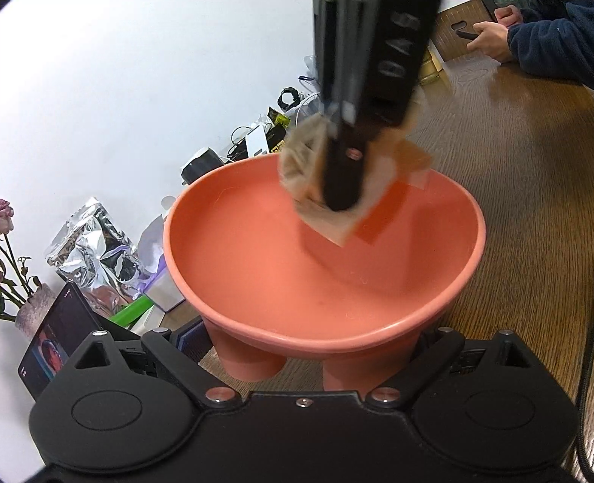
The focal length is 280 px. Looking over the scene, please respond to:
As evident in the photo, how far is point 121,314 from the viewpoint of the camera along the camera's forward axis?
1.599 feet

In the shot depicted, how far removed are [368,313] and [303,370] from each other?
0.08 m

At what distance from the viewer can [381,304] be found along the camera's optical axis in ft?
0.47

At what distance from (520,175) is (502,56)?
44.6cm

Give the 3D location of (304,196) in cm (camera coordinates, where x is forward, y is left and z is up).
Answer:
(14.6, -0.4, 2.3)

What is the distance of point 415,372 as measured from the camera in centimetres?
6.6

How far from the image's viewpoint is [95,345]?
0.251 feet

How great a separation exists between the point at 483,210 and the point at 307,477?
8.84 inches

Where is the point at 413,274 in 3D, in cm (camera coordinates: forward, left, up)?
(14.0, -6.1, -1.7)

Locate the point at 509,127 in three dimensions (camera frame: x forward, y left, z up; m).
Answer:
(0.240, -0.246, 0.133)

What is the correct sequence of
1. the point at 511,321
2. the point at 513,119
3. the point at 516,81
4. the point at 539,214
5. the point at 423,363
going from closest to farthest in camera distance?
the point at 423,363
the point at 511,321
the point at 539,214
the point at 513,119
the point at 516,81

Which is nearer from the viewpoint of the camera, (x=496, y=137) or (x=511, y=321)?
(x=511, y=321)

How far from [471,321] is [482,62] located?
696mm

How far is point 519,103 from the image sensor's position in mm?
258

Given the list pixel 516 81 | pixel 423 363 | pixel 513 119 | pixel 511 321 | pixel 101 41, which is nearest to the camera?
pixel 423 363

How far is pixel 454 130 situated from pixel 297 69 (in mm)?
812

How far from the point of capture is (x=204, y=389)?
6.3 cm

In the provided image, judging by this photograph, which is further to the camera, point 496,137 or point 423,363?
point 496,137

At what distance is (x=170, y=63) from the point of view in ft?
2.21

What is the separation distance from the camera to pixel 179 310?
1.548 ft

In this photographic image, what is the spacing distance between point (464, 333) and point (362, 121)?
12.8cm

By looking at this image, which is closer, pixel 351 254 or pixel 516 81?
pixel 351 254

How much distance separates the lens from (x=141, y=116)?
2.111 feet
